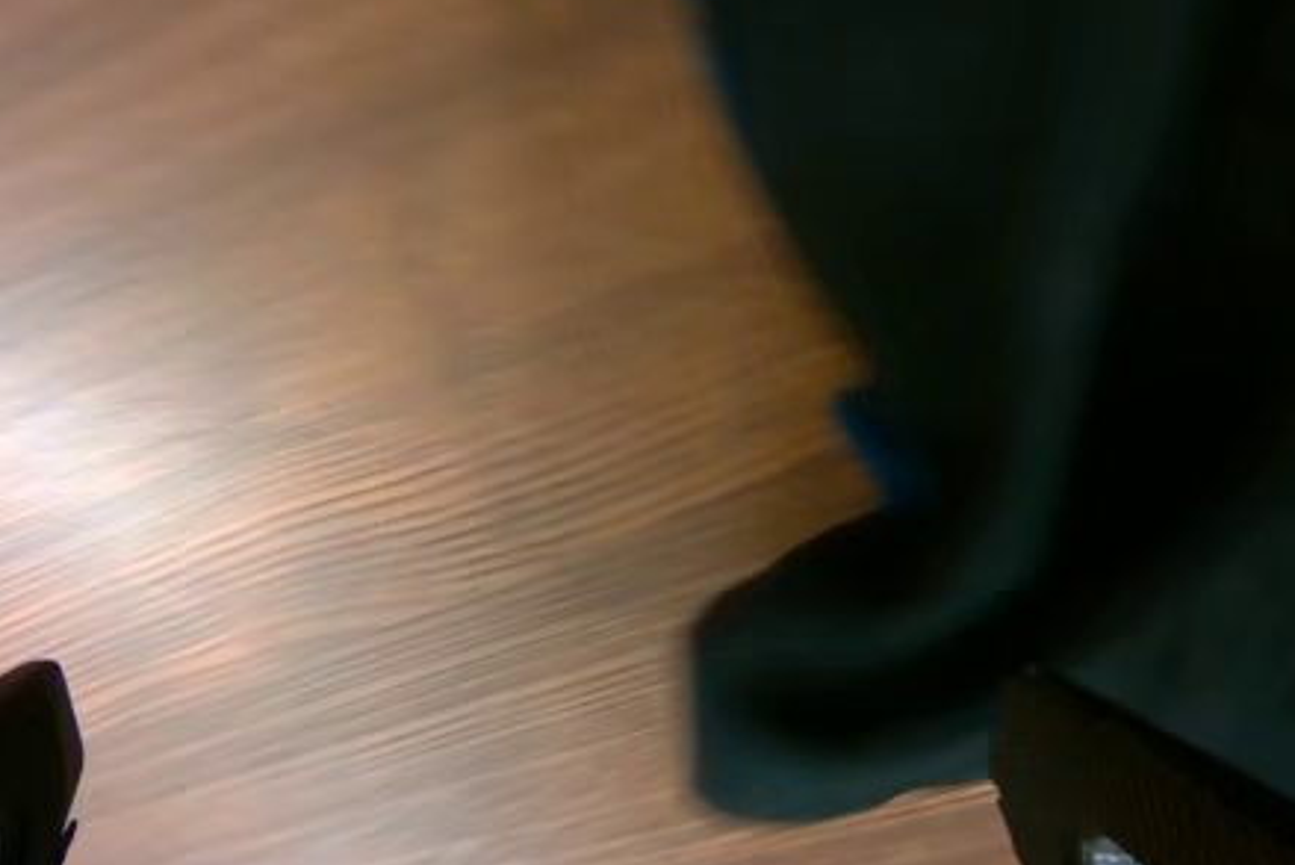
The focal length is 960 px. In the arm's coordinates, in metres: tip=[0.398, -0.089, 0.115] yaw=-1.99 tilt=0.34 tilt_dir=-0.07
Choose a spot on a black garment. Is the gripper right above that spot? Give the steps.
Black garment: pixel (1110, 57)
Spot straight below the gripper: (622, 462)
Gap right in the picture ≈ 0.099 m
Gap up in the picture ≈ 0.087 m
Picture right, in the arm's axes = (cos(yaw), sin(yaw)) = (cos(-1.99), sin(-1.99)) = (-0.407, -0.913)
Picture up, in the arm's axes = (-sin(yaw), cos(yaw)) = (0.913, -0.407)
Move = gap right · picture right + gap up · picture up = 0.099 · (-0.407, -0.913) + 0.087 · (0.913, -0.407) = (0.039, -0.126) m
Goal = tip + move = (0.398, -0.089) + (0.039, -0.126) = (0.437, -0.215) m
Distance to move = √(0.039² + (-0.126)²) = 0.132 m
Lined up (within 0.02 m)? 0.132 ≥ 0.02, so no
